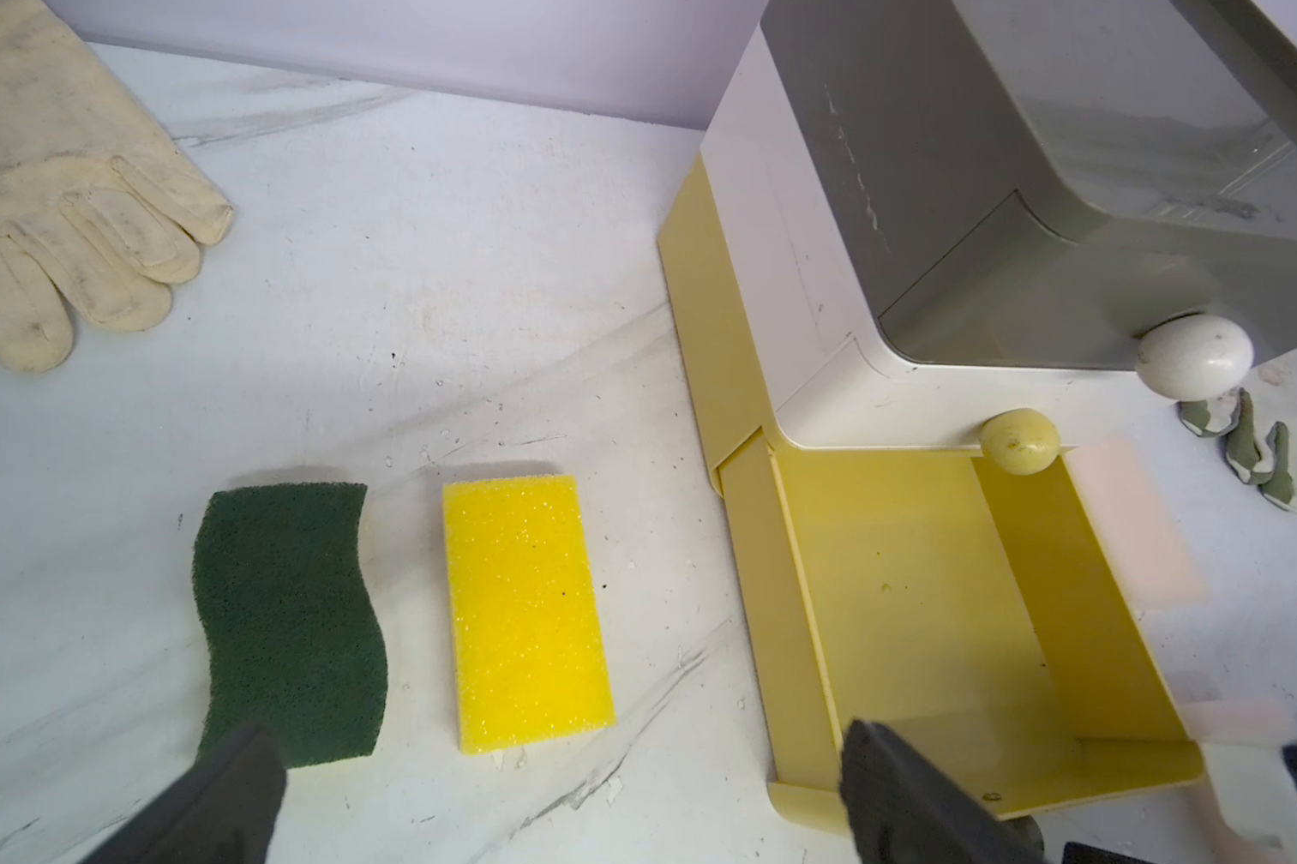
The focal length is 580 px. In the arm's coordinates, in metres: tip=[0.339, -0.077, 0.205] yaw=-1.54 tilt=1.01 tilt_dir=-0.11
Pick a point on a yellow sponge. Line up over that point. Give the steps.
Yellow sponge: pixel (533, 681)
Where the gripper would land: (473, 772)
Offset right in the image ≈ 0.022 m
Offset up in the image ≈ 0.033 m
Image right, in the arm's axes = (cos(yaw), sin(yaw)) = (cos(-1.54), sin(-1.54)) = (0.031, -1.000)
Image up, in the arm's axes = (-sin(yaw), cos(yaw)) = (1.000, 0.031)
Move = offset right × image right + offset up × image up = 0.022 × (0.031, -1.000) + 0.033 × (1.000, 0.031) = (0.034, -0.021) m
New position = tip + move = (0.339, -0.077) + (0.034, -0.021) = (0.373, -0.098) m
Distance to move = √(0.034² + (-0.021)²) = 0.040 m
Lined up already (within 0.02 m)? 0.040 ≥ 0.02, so no
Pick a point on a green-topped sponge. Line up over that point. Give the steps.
Green-topped sponge: pixel (299, 659)
Where the gripper would land: (473, 772)
Offset right in the image ≈ -0.077 m
Offset up in the image ≈ 0.037 m
Image right, in the arm's axes = (cos(yaw), sin(yaw)) = (cos(-1.54), sin(-1.54)) = (0.031, -1.000)
Image up, in the arm's axes = (-sin(yaw), cos(yaw)) = (1.000, 0.031)
Move = offset right × image right + offset up × image up = -0.077 × (0.031, -1.000) + 0.037 × (1.000, 0.031) = (0.035, 0.078) m
New position = tip + move = (0.339, -0.077) + (0.035, 0.078) = (0.374, 0.001) m
Distance to move = √(0.035² + 0.078²) = 0.085 m
Lined up already (within 0.02 m)? 0.085 ≥ 0.02, so no
